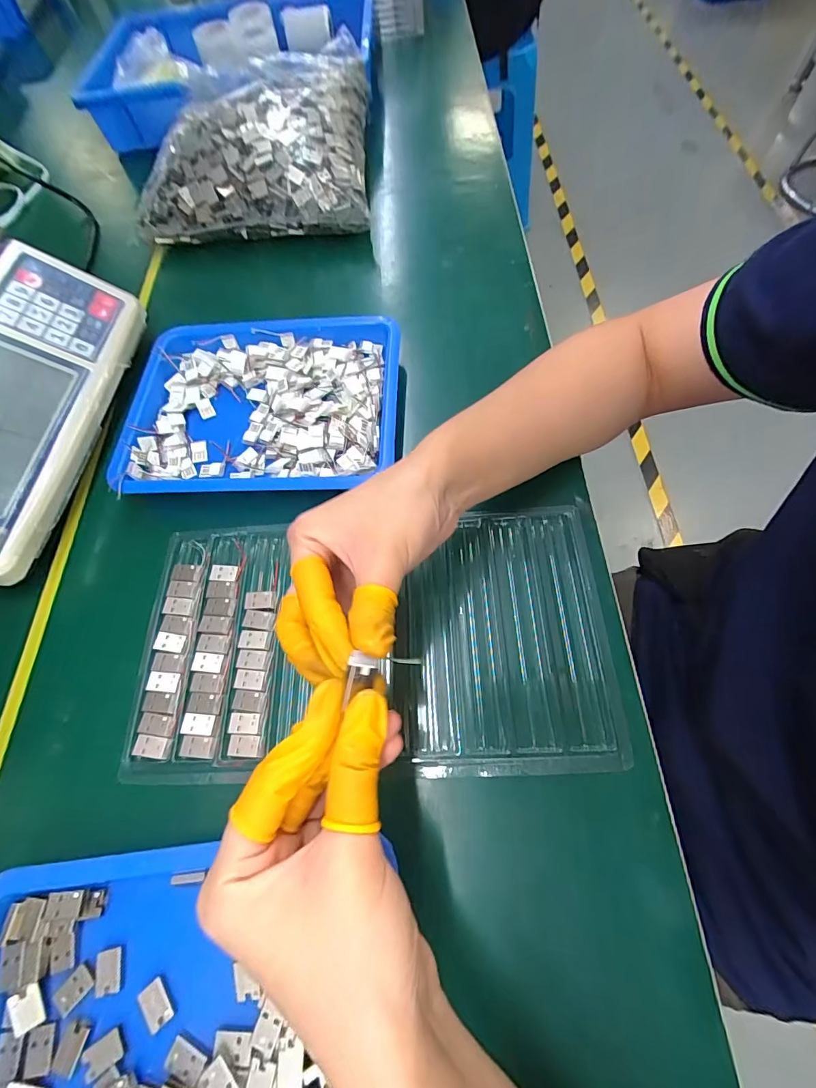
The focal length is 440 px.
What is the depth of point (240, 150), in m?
0.42
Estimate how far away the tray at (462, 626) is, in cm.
28.7
